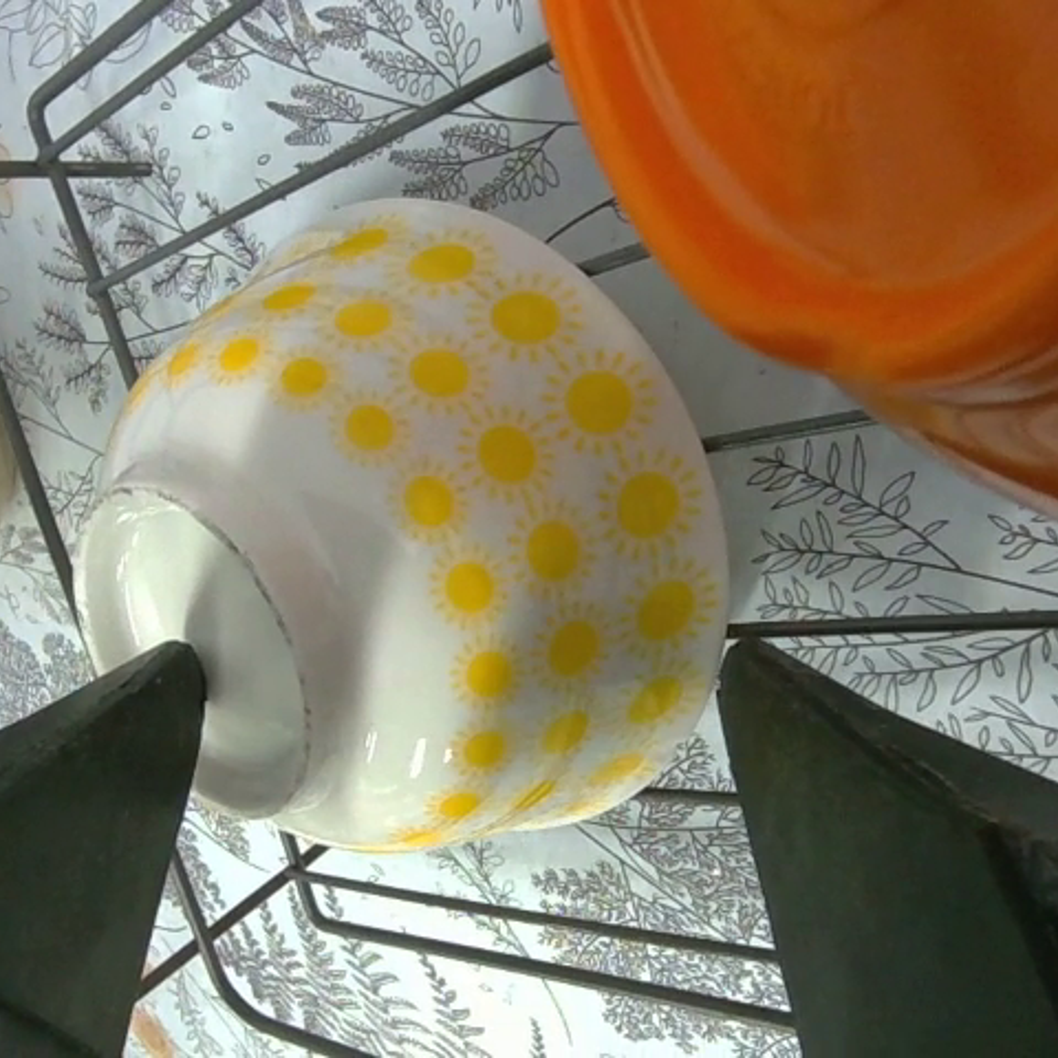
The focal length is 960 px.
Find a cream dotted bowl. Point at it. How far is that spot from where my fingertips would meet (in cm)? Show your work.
Where the fingertips would meet: at (462, 657), depth ~ 14.9 cm
Cream dotted bowl: at (402, 516), depth ~ 11.9 cm
Forward = object depth - fingertip depth = 11.9 - 14.9 = -3.0 cm
Right of the fingertips ~ -0.7 cm
Down from the fingertips ~ -2.1 cm
Straight-line distance = sqrt(forward**2 + right**2 + down**2) = sqrt((-3.0)**2 + (-0.7)**2 + (-2.1)**2) = 3.7 cm
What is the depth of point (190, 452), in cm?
12.9
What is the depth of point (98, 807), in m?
0.105
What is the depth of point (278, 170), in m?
0.204
